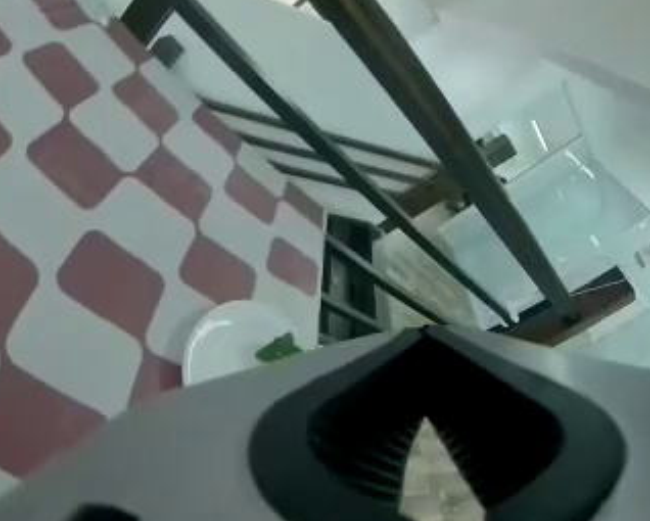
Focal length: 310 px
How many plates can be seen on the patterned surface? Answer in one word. One
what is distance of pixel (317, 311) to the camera 442 mm.
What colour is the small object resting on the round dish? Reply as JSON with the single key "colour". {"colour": "green"}
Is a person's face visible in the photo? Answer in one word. No
